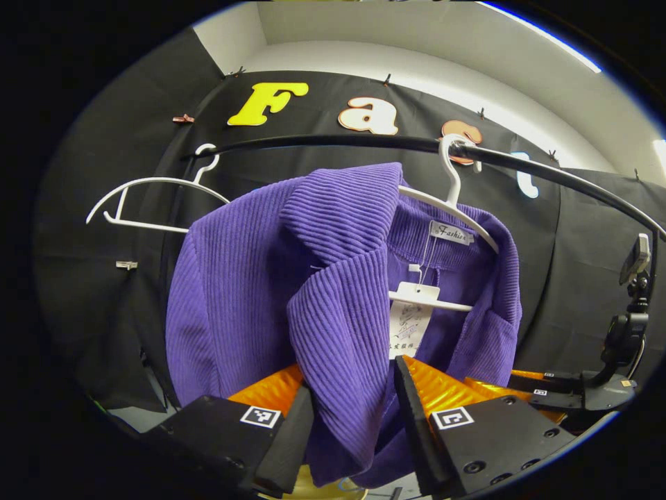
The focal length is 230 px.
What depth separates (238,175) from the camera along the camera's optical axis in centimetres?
71.1

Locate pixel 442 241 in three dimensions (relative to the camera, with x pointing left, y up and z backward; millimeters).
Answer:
(-100, 9, -187)

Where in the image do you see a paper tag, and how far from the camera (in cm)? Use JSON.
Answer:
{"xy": [408, 326], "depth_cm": 19.3}

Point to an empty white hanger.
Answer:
(146, 201)

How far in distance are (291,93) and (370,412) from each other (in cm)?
117.4

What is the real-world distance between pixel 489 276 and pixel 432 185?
2.006 ft

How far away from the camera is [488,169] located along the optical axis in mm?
668

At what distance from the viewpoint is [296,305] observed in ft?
0.362

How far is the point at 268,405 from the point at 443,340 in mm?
197

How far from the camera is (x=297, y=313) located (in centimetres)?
10.8

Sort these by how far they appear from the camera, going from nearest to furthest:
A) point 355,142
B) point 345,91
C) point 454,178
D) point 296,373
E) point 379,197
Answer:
point 296,373 → point 379,197 → point 454,178 → point 355,142 → point 345,91

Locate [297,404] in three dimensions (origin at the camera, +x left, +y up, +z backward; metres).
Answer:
(0.018, -0.072, -0.071)

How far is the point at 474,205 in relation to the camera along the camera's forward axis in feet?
2.171

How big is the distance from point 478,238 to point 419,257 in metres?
0.073

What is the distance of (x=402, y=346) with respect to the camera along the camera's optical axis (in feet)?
0.635

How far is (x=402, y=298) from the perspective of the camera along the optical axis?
0.178m

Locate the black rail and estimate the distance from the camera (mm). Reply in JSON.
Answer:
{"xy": [362, 141], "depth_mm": 213}

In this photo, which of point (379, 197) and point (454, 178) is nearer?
point (379, 197)

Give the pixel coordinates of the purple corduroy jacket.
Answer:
(306, 278)

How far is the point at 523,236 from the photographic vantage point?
0.624 metres
